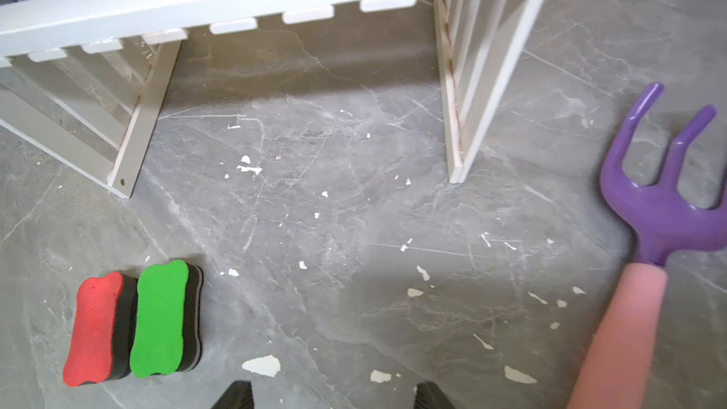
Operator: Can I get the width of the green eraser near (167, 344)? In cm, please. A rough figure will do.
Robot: I'd say 4 cm.
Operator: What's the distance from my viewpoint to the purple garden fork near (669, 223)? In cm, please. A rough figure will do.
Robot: It's about 18 cm away.
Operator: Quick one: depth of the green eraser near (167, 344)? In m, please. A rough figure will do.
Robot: Maybe 0.20 m.
